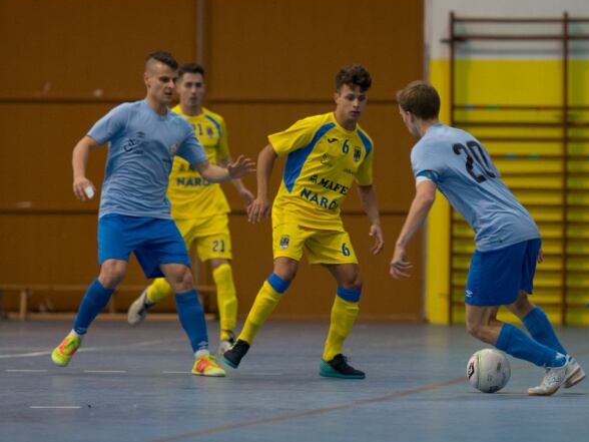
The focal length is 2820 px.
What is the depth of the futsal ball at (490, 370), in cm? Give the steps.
Edges: (488, 347), (488, 393)
Actual span ≈ 25.1 cm
Span in the image = 393 − 347 = 46 px
Depth = focal length × actual span ÷ span in the image = 2820 × 25.1 ÷ 46 = 1538.7 cm
